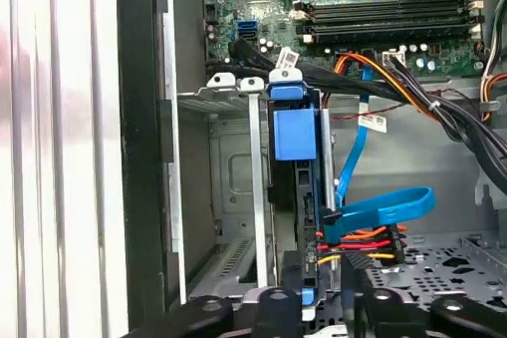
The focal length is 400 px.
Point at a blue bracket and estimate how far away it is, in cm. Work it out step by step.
Position in the image: (404, 204)
Opposite edges: (323, 230), (434, 195)
Apparent span = sqrt((434 - 323)**2 + (230 - 195)**2) = 116 px
Actual span ~ 6.2 cm
Distance = focal length * actual span / apparent span = 400 * 6.2 / 116 = 21.4 cm
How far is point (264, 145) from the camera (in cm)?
21.4
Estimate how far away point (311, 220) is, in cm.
20.9
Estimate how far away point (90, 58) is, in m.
0.374
